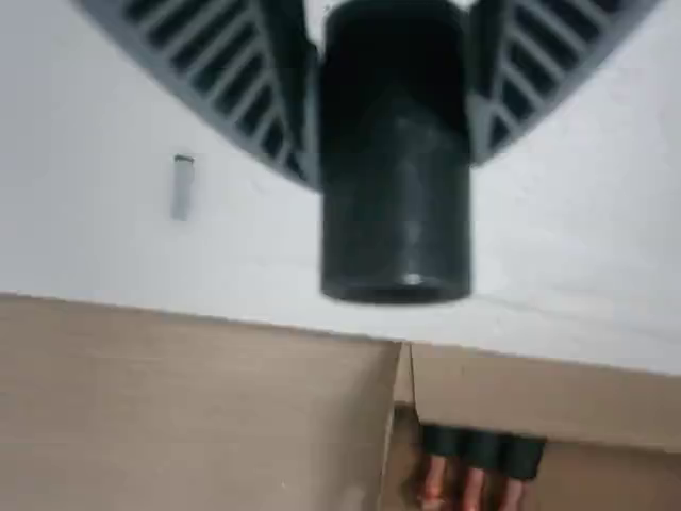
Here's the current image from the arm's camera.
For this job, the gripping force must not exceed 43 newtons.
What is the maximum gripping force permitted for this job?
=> The maximum permitted gripping force is 43 newtons.
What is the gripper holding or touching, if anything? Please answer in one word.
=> Cylinder
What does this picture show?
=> The picture shows a gripper with ribbed fingers and a dark cylinder between them, above a white surface and a brown box-like container holding copper-coloured items with black ends.
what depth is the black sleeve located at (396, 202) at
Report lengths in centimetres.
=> 8.2 cm
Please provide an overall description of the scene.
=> A black cylindrical object is positioned between two ribbed gripper fingers above a white surface on which a small, pale, tube-like item lies. Below it is brown, cardboard-like material, with an open section containing three objects that have black ends and copper-coloured shafts.
